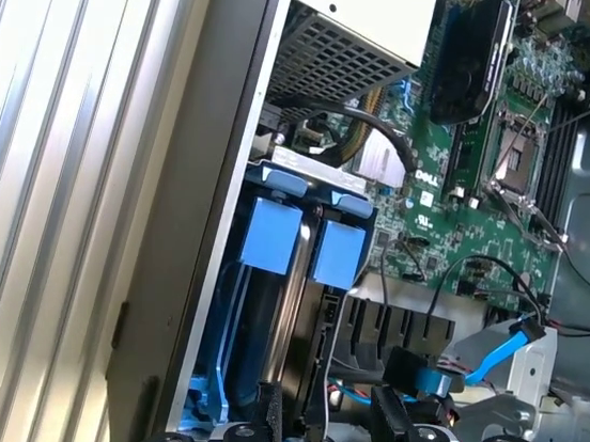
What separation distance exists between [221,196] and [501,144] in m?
0.357

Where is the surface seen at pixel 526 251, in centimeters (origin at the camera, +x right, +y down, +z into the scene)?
(24.1, 3.2, 43.6)

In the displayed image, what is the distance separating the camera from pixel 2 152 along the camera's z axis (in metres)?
0.259

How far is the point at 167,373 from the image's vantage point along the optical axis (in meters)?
0.137

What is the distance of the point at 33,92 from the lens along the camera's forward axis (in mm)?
267

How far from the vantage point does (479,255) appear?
1.269 feet

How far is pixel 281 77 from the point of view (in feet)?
0.723

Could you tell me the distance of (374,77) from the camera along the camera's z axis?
199 mm

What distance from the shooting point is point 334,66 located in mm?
197

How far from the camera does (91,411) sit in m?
0.282

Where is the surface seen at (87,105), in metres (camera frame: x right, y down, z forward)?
(-0.138, -0.077, 0.280)

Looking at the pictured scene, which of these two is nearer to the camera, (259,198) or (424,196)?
(259,198)

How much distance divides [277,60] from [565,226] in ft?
1.305

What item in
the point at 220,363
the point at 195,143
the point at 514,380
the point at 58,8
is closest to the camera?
the point at 220,363

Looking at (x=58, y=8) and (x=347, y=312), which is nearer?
(x=347, y=312)

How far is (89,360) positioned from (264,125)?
0.213m

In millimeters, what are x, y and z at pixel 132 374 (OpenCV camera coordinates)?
(-77, 73, 195)

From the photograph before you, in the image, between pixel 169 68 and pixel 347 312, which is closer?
pixel 347 312

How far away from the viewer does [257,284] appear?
18.5cm

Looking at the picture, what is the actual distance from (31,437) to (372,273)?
0.279 meters

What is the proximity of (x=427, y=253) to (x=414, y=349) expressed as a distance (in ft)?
0.405

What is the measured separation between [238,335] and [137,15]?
0.238m

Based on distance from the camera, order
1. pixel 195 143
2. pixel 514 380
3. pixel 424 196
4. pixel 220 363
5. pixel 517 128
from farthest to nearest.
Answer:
pixel 517 128 > pixel 424 196 > pixel 514 380 > pixel 195 143 > pixel 220 363
